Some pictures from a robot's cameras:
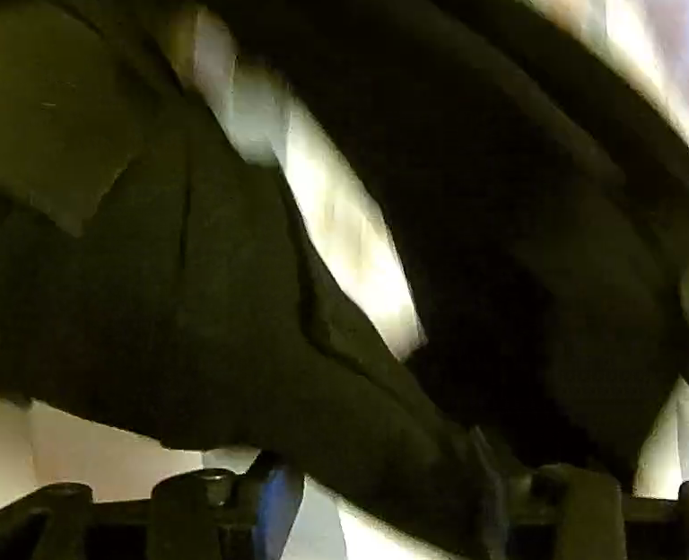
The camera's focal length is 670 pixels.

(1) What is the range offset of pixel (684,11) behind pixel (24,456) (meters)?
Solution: Looks like 1.181 m.
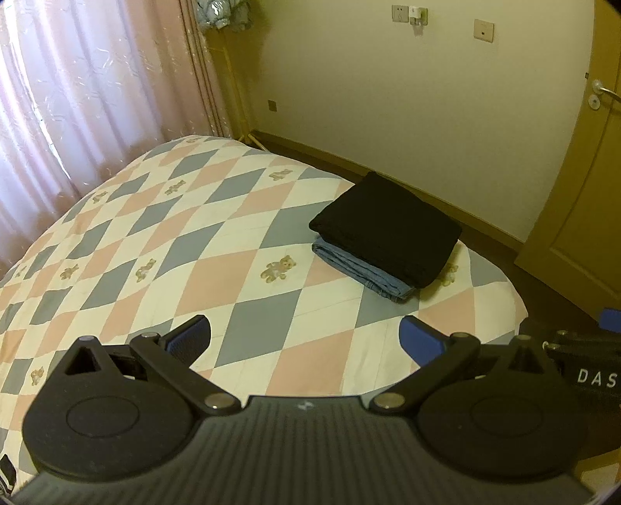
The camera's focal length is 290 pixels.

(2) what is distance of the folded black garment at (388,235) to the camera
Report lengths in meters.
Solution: Approximately 0.567 m.
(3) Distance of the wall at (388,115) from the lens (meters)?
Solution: The depth is 1.378 m.
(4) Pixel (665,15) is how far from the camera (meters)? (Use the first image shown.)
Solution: Depth: 1.566 m.
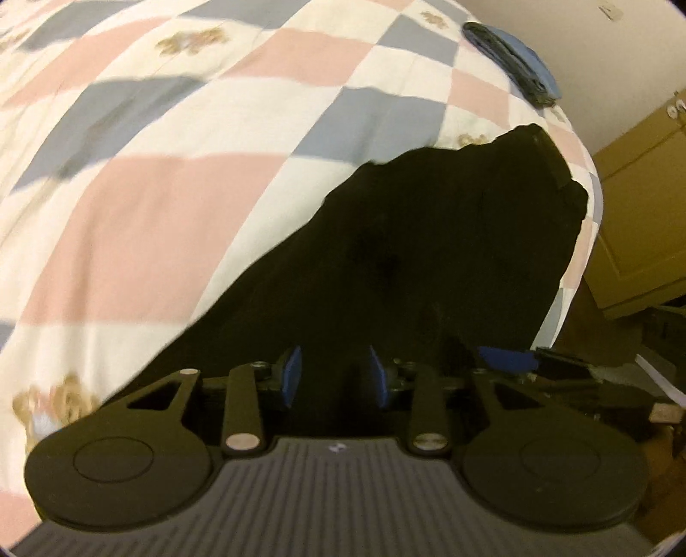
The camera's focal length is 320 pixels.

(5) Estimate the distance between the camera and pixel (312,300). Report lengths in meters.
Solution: About 0.191 m.
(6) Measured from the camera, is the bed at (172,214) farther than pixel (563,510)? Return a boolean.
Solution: True
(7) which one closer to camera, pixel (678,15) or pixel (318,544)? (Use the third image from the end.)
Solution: That's pixel (318,544).
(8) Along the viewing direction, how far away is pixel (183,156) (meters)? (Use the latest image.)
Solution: Looks like 0.201 m.
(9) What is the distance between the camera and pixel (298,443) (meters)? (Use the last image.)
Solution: Looks like 0.062 m.
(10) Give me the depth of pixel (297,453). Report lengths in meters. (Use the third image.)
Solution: The camera is 0.059 m from pixel (297,453).
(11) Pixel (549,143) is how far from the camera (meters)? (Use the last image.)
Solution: I'd say 0.332 m.
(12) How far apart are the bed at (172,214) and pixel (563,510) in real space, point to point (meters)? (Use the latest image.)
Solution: Looks like 0.225 m.
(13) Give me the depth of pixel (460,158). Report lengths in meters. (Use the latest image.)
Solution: I'd say 0.277 m.
